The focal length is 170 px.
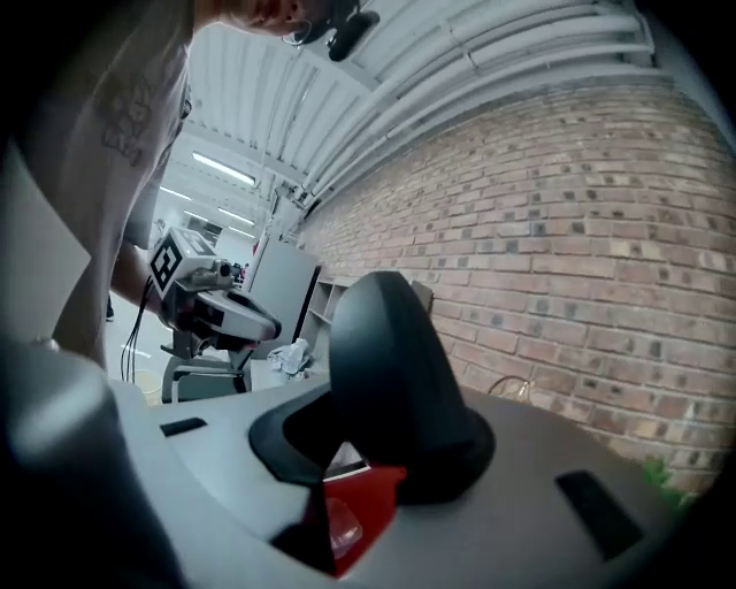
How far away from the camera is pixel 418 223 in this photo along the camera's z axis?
82.5cm

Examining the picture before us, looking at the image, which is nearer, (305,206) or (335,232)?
(335,232)

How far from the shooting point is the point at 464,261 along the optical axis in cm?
58.2

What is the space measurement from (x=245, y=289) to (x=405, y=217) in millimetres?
1355

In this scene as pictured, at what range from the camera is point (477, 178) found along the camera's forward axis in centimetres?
61.0

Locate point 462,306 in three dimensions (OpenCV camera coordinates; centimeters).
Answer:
(29.7, 5.7, 54.1)

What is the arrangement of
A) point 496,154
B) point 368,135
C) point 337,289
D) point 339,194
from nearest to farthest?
point 496,154
point 337,289
point 368,135
point 339,194

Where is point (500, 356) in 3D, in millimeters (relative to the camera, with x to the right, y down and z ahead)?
(356, 187, 405)

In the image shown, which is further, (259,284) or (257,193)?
(257,193)

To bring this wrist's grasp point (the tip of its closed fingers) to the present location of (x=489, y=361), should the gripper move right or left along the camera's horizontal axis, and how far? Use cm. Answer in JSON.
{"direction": "right", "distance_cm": 34.0}

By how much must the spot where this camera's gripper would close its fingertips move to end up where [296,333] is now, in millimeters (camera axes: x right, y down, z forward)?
(-753, 371, 1473)

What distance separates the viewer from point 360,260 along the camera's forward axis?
1.15 m

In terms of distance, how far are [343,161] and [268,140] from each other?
1460 mm

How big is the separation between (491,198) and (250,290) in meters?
1.70

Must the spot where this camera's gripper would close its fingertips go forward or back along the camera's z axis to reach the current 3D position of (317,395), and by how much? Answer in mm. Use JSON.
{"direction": "back", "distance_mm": 36}

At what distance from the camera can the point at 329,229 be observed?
1.92 m

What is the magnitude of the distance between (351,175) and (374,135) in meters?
0.75

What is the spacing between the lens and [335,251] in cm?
155.8

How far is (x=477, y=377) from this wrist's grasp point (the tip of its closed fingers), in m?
0.50

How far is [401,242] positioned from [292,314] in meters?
1.20

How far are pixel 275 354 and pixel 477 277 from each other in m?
1.06

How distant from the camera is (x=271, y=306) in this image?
139.3 cm

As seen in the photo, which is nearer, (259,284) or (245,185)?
(259,284)

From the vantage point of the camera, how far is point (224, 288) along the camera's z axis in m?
0.20

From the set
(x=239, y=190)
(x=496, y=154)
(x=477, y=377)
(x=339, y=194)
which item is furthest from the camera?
(x=239, y=190)

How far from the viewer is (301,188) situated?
2.28m

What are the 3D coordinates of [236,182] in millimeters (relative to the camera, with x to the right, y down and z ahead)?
(-3183, -2483, 2990)
